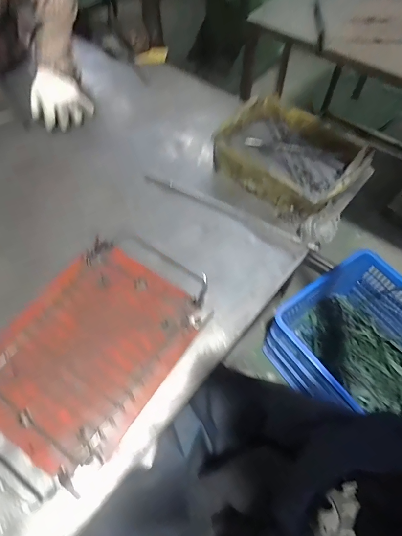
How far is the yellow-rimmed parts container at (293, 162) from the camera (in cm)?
65.0
